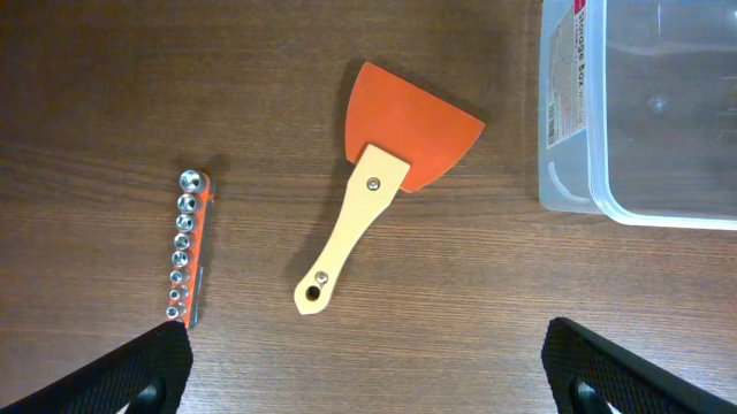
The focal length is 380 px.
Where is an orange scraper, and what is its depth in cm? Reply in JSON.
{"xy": [386, 197], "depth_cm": 26.4}
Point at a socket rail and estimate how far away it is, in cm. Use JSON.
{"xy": [188, 248], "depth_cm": 26.9}
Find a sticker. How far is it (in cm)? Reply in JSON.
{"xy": [562, 69], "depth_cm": 22.6}
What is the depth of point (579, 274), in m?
0.270
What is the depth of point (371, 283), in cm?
27.6
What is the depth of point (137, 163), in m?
0.290
